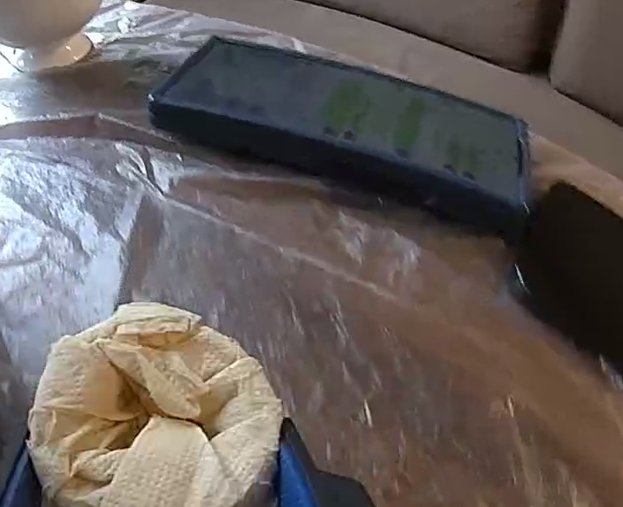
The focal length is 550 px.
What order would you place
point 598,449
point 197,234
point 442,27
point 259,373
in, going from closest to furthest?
point 259,373 → point 598,449 → point 197,234 → point 442,27

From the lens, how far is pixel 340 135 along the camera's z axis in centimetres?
20.0

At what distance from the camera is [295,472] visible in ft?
0.309

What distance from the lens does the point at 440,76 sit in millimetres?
1022

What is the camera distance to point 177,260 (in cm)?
17.7

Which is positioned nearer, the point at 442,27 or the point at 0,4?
the point at 0,4

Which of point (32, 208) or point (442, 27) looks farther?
point (442, 27)

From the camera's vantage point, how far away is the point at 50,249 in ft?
0.575

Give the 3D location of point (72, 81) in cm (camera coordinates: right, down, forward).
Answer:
(-11.4, -8.8, 24.2)

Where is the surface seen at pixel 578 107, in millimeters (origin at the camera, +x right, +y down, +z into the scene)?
(580, -308, 1027)

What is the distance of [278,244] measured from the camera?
0.606 ft

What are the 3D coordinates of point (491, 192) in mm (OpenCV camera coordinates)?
(66, -22, 190)

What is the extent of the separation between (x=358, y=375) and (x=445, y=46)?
109.7cm

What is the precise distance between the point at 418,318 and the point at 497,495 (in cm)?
6.0

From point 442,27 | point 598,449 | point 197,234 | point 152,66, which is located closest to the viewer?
point 598,449

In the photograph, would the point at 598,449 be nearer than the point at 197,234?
Yes

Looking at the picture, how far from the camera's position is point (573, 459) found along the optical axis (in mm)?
146

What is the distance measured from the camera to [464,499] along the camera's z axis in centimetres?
13.6

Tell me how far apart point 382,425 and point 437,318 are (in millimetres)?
41

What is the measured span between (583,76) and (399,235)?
104.5cm

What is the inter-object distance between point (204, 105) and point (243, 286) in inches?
3.09

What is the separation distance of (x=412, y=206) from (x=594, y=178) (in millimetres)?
103

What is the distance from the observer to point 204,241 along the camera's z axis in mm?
183
